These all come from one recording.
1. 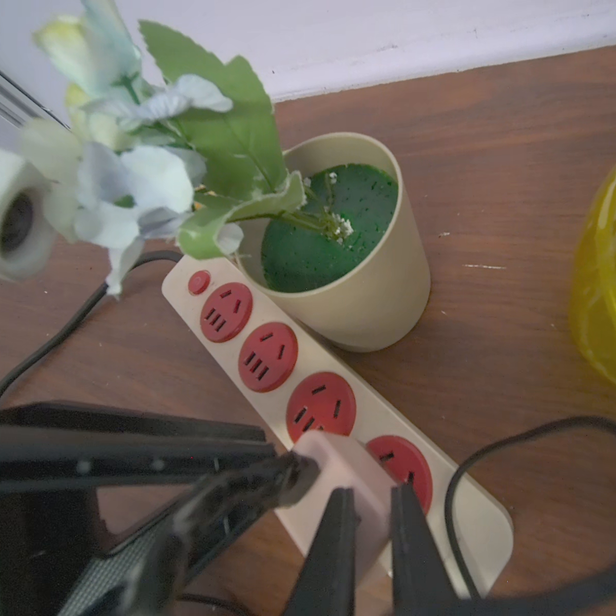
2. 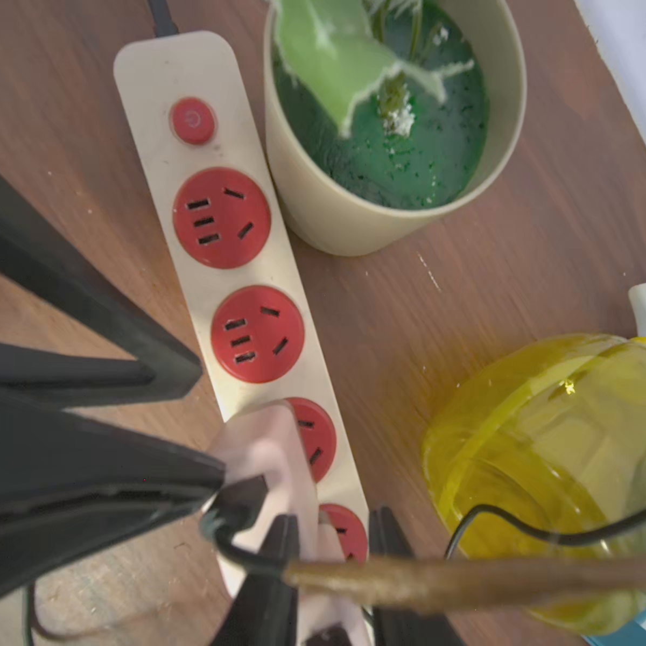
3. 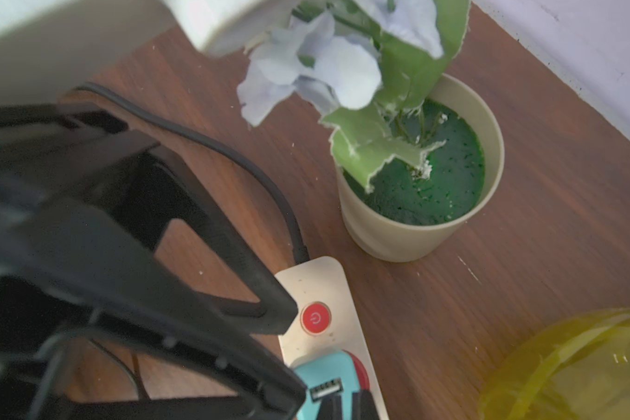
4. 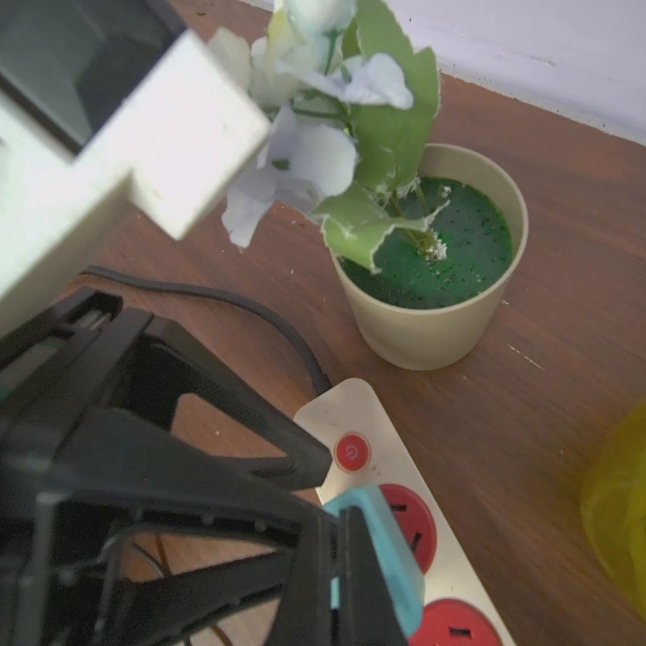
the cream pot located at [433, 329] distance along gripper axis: 8 cm
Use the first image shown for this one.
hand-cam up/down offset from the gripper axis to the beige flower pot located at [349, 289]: 3 cm up
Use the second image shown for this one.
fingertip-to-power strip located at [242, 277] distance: 9 cm
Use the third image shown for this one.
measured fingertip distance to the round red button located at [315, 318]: 8 cm
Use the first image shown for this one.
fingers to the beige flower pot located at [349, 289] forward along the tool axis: 7 cm
